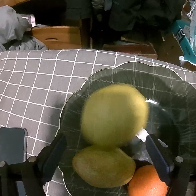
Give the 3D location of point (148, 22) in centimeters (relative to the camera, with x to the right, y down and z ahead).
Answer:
(21.4, -33.5, 41.5)

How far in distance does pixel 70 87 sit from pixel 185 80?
24.3 centimetres

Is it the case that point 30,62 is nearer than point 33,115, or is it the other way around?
point 33,115

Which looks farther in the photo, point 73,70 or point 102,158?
point 73,70

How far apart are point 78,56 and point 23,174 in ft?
0.736

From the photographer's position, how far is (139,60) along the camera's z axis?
0.754 feet

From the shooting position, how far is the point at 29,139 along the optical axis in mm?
185

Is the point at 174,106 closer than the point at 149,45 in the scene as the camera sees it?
Yes

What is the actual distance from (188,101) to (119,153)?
161 mm

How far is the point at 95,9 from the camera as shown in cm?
36.3

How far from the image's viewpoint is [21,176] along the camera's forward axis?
0.180 ft

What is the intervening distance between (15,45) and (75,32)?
13.42 inches

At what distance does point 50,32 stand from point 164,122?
708mm

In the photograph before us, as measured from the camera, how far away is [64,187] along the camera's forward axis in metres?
0.148

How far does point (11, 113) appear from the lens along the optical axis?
20.1 cm

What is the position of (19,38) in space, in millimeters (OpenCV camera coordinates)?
(-415, -314, 464)

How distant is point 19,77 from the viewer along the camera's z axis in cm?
22.9

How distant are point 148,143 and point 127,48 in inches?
24.15

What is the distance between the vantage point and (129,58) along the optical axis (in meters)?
0.231

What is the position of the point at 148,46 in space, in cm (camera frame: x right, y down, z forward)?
(27.9, -29.5, 57.9)

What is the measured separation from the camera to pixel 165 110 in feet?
0.638

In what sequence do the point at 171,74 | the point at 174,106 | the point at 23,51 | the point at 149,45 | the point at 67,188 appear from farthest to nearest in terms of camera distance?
the point at 149,45, the point at 23,51, the point at 171,74, the point at 174,106, the point at 67,188

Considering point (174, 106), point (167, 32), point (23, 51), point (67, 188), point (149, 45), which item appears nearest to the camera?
point (67, 188)
